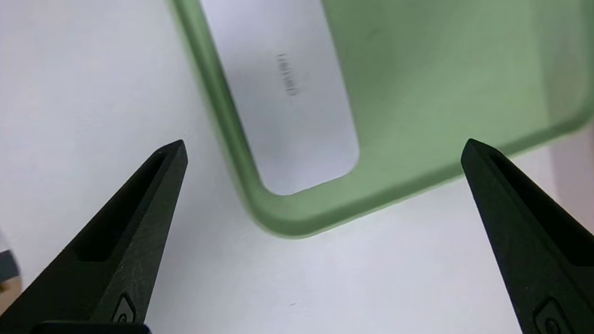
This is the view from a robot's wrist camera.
please estimate depth for point column 119, row 218
=> About 9.1 cm from the camera.
Does the gap between the lens and point column 568, row 309 exceed 5.7 cm?
=> Yes.
how far away is point column 528, row 28 from the camera in this shot
=> It's roughly 25.9 cm from the lens.
Let me know the depth of point column 483, row 32.
=> 25.2 cm, roughly.
In three-dimensional space, how far apart are point column 452, row 68 and point column 568, row 309?
=> Roughly 20.8 cm.
